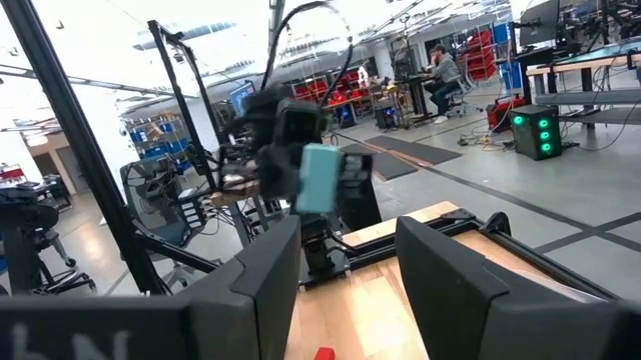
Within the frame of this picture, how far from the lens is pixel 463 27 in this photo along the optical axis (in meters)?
5.235

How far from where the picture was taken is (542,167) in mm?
2811

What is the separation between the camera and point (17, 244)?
2780 millimetres

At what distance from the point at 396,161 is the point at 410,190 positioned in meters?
1.129

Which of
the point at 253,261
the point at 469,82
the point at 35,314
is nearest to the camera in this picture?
the point at 35,314

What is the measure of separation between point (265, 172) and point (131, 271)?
48.0cm

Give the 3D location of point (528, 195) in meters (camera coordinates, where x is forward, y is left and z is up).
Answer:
(2.408, -1.590, -0.144)

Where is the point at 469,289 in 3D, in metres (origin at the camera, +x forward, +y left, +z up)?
(0.063, -0.030, -0.022)

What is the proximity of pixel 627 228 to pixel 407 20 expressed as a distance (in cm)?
450.2

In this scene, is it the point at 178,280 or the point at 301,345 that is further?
the point at 178,280

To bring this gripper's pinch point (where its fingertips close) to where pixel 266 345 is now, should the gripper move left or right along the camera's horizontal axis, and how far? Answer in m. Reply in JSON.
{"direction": "left", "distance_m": 0.021}

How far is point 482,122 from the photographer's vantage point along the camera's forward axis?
15.818 feet

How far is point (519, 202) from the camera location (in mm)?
2350

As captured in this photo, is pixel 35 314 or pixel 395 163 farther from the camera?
pixel 395 163

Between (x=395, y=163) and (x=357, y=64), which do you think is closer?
(x=395, y=163)

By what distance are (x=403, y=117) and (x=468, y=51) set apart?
4.766 feet

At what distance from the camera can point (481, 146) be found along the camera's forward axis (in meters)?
3.844

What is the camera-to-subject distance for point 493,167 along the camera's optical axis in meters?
3.136

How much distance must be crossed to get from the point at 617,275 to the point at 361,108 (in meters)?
4.603

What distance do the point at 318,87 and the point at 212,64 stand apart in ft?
5.532

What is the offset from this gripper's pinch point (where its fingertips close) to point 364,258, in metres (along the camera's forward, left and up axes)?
(0.602, -0.088, -0.164)

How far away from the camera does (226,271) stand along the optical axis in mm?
65

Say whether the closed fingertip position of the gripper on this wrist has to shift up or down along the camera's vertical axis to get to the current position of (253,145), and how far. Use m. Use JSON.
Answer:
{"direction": "up", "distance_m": 0.059}

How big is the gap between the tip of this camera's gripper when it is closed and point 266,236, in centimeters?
3.5

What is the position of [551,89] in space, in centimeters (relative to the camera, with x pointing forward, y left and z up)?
(319.9, -235.4, 88.8)

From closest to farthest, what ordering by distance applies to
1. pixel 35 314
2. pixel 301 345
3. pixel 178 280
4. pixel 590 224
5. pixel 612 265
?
1. pixel 35 314
2. pixel 301 345
3. pixel 612 265
4. pixel 590 224
5. pixel 178 280

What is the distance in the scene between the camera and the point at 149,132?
178.46 inches
